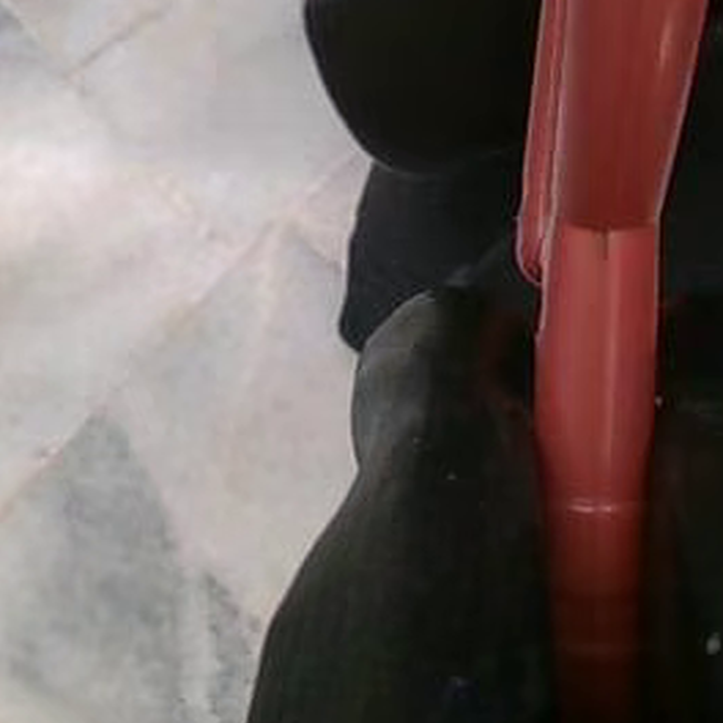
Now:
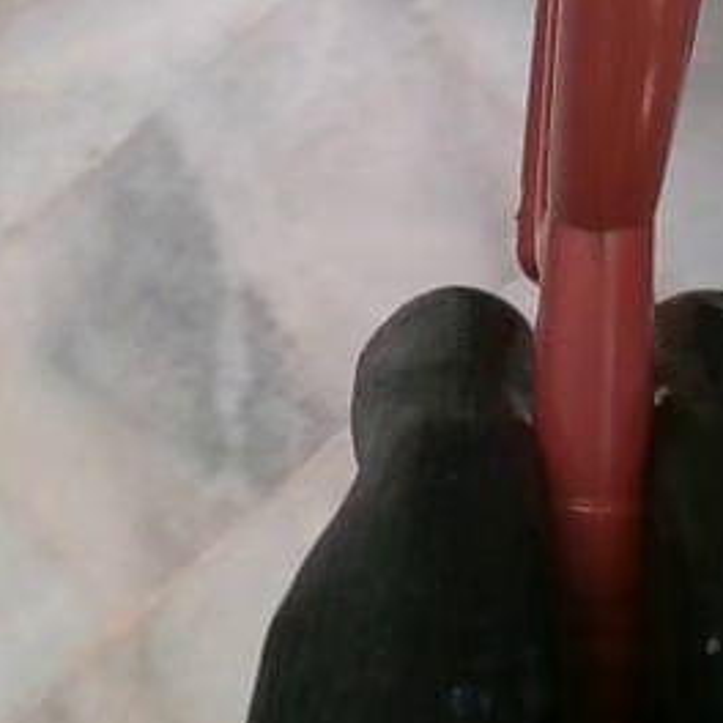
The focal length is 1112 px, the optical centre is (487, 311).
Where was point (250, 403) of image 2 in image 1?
[221, 695]
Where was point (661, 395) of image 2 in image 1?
on the gripper
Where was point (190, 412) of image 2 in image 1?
[159, 711]
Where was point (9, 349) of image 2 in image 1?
out of view
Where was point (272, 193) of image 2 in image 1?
[223, 475]
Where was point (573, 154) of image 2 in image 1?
on the gripper
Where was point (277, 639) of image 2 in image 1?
on the gripper
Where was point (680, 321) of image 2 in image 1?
on the gripper
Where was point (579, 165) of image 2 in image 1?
on the gripper
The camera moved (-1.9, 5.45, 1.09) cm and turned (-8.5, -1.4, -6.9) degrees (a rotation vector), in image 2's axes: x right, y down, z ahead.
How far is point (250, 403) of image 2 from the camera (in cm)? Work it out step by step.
In image 1: (221, 695)
Lens distortion: small
Corrected for the turn = (221, 695) rotated by (8.5, 1.4, 6.9) degrees = (226, 486)
Shift in y = 486 − 403 = 83 px
Pixels from centre = 486 − 311 = 175 px
Depth = (focal length × move down − pixels from centre × move ahead) ÷ shift = (1112 × 5.45 − 175 × 1.09) ÷ 83 = (6060.4 − 190.75) ÷ 83 = 5869.65 ÷ 83 = 70.7 cm
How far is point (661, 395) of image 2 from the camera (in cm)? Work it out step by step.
In image 1: it moves with the camera, so can't triangulate
Depth ≈ 7.7 cm
